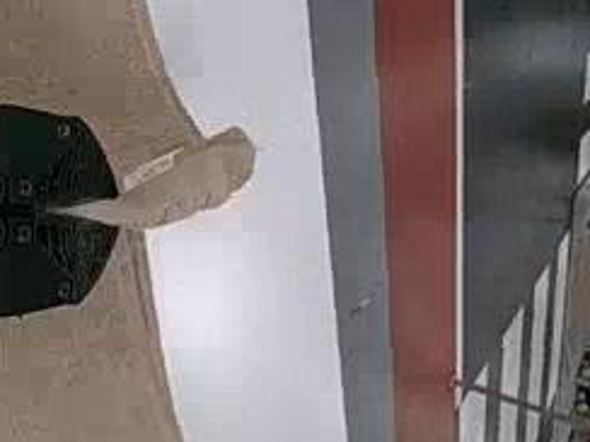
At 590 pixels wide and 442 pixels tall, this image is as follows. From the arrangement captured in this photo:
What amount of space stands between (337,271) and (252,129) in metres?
1.81

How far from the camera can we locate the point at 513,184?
13.131 feet

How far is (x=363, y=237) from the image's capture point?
2.29 m

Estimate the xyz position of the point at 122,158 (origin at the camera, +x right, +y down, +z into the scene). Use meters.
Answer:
(-0.102, -0.037, 0.305)

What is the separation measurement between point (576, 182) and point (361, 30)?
195.36 inches

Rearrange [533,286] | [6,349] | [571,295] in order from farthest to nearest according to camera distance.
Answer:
[571,295] > [533,286] > [6,349]

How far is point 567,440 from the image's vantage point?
724.0cm

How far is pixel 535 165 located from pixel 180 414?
4.63 meters

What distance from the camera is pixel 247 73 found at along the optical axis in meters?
0.37

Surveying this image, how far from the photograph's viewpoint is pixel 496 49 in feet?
10.91

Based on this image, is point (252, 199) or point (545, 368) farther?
point (545, 368)

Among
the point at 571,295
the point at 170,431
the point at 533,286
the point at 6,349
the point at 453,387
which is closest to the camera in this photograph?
the point at 6,349

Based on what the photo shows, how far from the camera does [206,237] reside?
1.191 feet

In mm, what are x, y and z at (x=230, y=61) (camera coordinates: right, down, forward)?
(-44, -109, 355)

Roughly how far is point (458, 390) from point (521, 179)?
5.667 ft

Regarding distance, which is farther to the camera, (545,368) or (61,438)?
(545,368)

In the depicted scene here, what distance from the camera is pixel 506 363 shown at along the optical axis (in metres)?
4.47

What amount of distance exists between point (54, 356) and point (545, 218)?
5.28m

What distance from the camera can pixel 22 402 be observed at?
0.874 feet

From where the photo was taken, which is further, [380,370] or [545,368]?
[545,368]

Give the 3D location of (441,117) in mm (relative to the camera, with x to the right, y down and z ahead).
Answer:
(774, -553, 2771)

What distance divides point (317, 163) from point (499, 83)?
11.097 feet

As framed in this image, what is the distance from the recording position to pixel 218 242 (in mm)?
374
